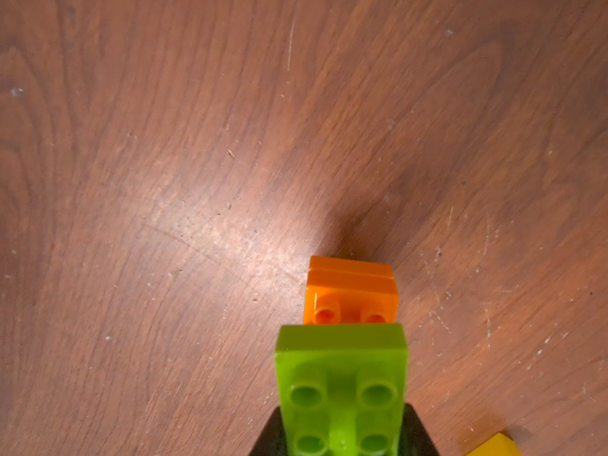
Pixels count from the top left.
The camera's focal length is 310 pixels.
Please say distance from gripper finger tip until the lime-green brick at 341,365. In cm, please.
approx. 3.2 cm
